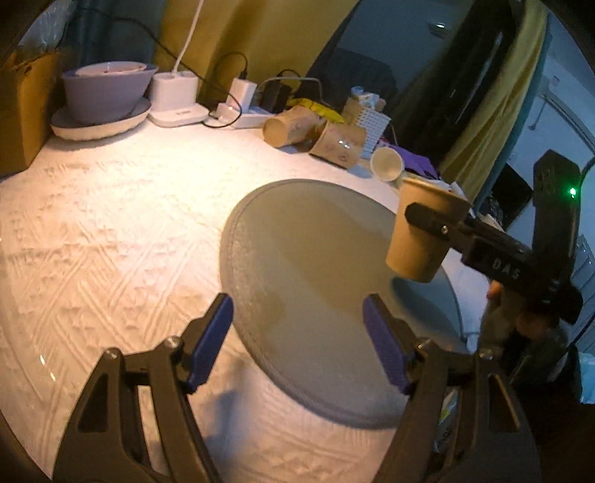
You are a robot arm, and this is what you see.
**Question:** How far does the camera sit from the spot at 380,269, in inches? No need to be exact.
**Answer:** 9in

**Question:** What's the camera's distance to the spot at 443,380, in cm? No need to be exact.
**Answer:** 5cm

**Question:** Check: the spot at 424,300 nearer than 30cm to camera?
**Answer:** yes

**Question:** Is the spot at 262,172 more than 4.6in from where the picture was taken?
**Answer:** yes

